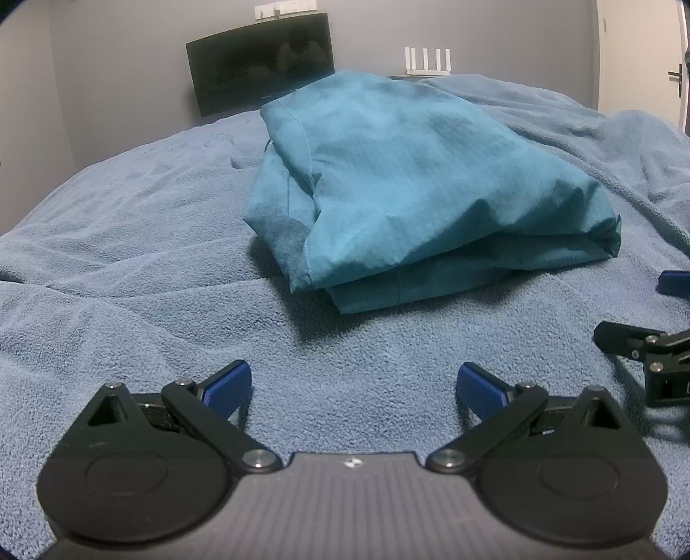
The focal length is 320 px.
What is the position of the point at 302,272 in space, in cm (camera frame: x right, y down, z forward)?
(-2.5, -0.8, 15.2)

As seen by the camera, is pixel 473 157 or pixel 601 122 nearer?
pixel 473 157

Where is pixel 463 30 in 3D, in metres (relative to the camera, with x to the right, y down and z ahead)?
(0.666, -1.582, 1.405)

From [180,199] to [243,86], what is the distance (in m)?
1.472

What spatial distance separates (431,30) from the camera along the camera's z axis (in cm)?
140.6

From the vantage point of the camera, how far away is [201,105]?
4.552 feet

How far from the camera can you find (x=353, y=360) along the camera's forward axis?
0.160 meters

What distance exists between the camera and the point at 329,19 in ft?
4.345

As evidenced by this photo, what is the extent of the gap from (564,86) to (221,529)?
8.882 feet

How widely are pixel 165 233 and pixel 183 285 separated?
0.346 ft

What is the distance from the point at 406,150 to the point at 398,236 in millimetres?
91

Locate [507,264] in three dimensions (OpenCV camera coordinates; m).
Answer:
(0.093, -0.015, 0.181)

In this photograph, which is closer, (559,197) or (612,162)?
(559,197)

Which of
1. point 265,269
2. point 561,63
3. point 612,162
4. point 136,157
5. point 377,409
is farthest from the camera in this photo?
point 561,63

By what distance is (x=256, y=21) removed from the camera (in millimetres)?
1249

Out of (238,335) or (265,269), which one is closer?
(238,335)

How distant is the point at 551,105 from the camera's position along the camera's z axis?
0.527 meters

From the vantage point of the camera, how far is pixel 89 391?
0.133m

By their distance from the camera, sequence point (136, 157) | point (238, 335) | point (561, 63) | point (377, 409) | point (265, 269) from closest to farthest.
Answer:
point (377, 409)
point (238, 335)
point (265, 269)
point (136, 157)
point (561, 63)

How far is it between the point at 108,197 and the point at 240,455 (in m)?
0.561

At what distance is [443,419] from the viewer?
0.134 metres

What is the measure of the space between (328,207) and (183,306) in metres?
0.115

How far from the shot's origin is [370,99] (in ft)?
0.957
